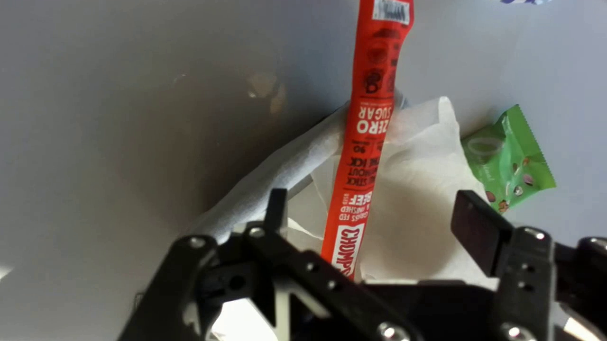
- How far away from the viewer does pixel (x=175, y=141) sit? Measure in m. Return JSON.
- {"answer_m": 0.266}
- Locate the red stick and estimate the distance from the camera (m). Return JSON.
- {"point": [363, 151], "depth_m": 0.202}
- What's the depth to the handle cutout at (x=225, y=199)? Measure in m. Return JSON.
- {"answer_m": null}
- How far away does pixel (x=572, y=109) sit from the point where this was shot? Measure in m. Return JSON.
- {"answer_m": 0.352}
